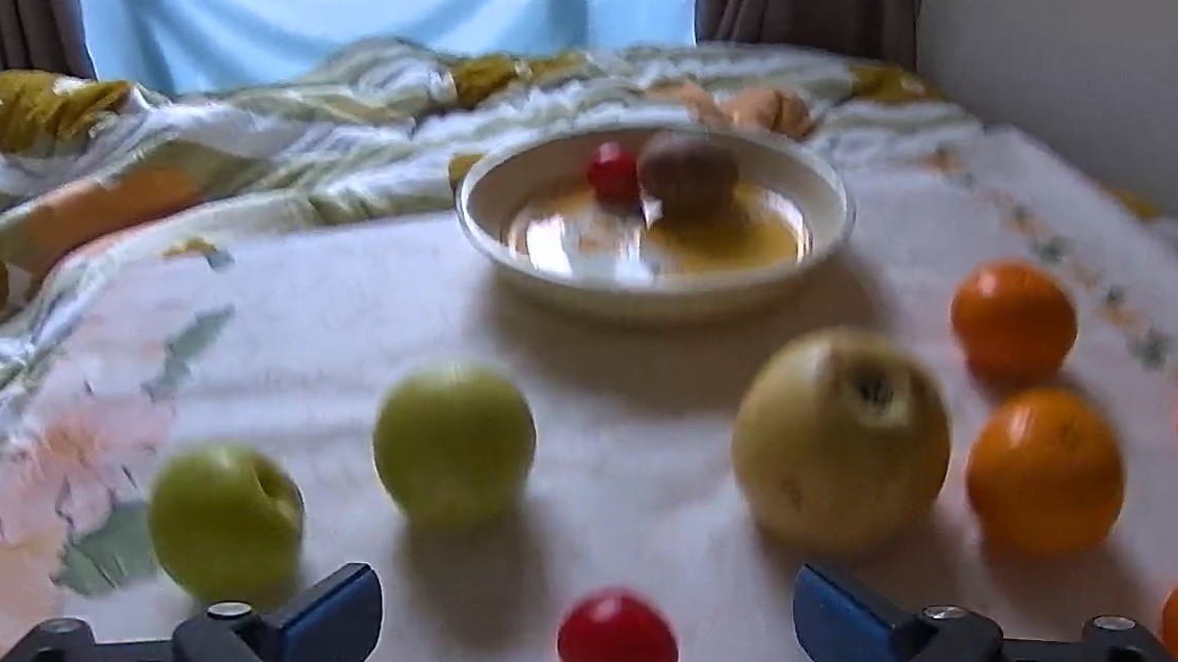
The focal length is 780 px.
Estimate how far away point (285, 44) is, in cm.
137.3
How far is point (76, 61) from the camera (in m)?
1.150
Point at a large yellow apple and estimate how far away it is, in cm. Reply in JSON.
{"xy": [839, 437], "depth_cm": 20.8}
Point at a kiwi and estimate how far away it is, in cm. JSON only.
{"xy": [687, 173], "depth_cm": 37.5}
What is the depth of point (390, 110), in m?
1.033
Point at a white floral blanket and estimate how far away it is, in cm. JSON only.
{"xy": [339, 317], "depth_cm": 35.0}
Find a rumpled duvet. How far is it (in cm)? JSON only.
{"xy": [68, 173], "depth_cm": 82.8}
